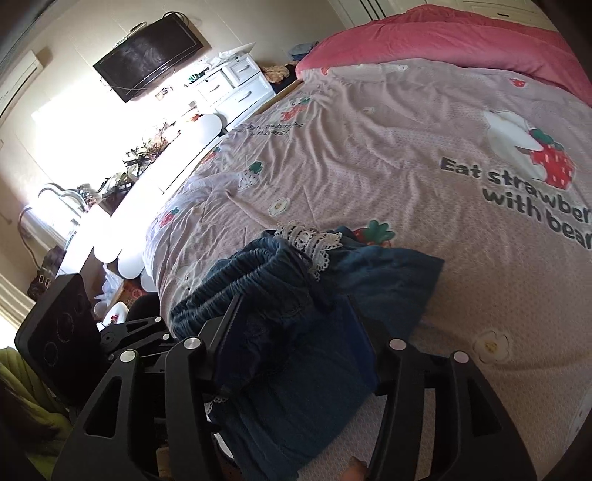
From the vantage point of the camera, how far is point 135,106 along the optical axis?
3.619ft

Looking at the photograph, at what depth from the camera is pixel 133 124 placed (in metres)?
1.149

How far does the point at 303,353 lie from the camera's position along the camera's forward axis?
0.151 m

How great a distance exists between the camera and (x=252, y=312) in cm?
15.1

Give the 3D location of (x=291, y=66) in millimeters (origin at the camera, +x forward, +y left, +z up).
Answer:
(1407, 20, 1420)

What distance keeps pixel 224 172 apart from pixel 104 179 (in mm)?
1376

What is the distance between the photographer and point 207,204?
45.8 cm

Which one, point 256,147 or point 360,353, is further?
point 256,147

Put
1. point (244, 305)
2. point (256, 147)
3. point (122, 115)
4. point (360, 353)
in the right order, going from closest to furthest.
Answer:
1. point (360, 353)
2. point (244, 305)
3. point (256, 147)
4. point (122, 115)

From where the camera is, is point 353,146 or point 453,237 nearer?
point 453,237

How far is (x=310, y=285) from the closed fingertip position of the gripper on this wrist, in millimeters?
35

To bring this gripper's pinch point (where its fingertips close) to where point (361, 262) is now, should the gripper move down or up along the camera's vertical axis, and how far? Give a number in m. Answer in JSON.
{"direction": "up", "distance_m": 0.023}

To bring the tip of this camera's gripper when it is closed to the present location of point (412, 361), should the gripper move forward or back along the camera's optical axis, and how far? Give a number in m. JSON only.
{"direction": "back", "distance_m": 0.064}

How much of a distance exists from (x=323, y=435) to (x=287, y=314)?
0.305 feet

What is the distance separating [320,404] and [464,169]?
263 mm

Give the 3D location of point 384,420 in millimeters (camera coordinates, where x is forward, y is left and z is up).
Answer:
(46, -26, -50)

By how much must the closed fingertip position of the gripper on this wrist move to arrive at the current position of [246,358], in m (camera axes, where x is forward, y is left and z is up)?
(0.011, 0.034, -0.043)

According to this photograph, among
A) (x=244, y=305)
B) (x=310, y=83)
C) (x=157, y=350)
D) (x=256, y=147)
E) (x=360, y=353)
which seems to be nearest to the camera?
(x=360, y=353)

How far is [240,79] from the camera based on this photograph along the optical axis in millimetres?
1285

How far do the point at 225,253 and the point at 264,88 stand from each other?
162.1 cm

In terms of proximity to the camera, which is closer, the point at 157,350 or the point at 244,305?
the point at 244,305

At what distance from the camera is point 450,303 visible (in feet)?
0.446

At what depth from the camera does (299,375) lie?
0.468ft

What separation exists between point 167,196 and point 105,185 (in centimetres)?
51.9

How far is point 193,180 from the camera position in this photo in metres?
0.575

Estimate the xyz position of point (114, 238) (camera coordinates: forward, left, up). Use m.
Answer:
(1.081, 1.109, 0.034)

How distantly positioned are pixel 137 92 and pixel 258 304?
1.794 m
